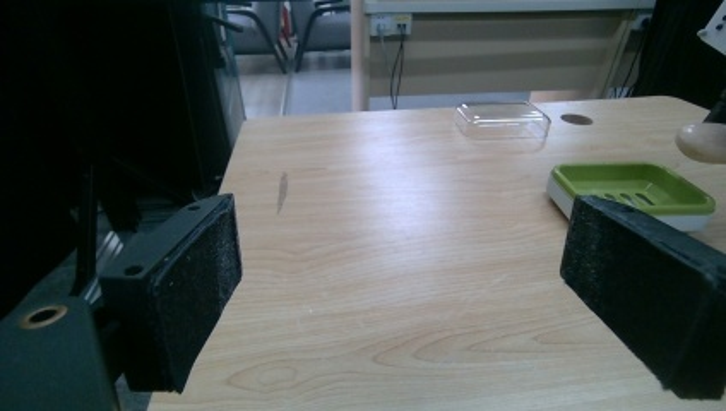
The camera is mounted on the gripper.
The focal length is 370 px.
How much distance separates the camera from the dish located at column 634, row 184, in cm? 41.3
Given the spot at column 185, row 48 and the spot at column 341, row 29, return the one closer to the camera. spot at column 185, row 48
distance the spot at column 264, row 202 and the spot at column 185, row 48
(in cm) 120.8
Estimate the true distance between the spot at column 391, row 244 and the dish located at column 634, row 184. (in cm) 28.9
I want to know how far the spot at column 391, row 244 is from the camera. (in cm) 35.9
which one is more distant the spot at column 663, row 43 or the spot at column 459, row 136 spot at column 663, row 43
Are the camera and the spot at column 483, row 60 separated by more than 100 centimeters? yes
